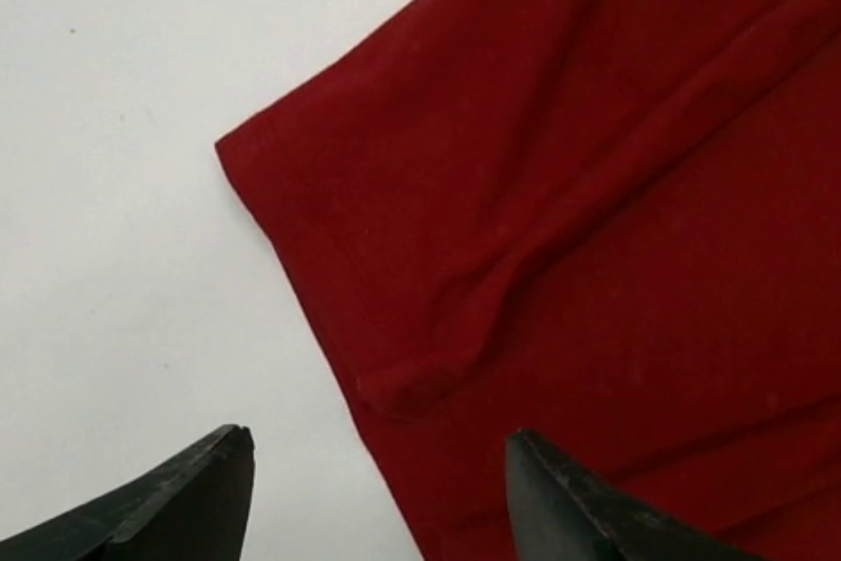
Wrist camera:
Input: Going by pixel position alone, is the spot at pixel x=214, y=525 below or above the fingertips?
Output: below
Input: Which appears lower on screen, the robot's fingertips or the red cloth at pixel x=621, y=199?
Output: the robot's fingertips
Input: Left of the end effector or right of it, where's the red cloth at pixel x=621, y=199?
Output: right
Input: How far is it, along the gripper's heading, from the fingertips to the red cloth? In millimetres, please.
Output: 94
